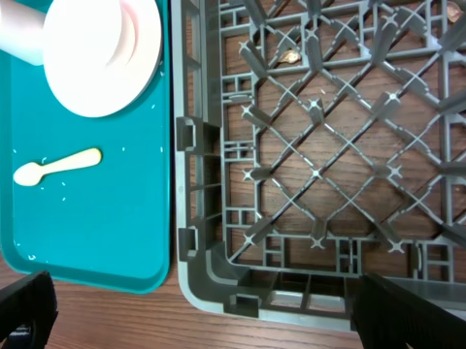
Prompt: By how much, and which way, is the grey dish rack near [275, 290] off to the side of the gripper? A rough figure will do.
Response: 6 cm right.

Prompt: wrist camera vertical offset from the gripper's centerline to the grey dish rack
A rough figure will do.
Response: 14 cm down.

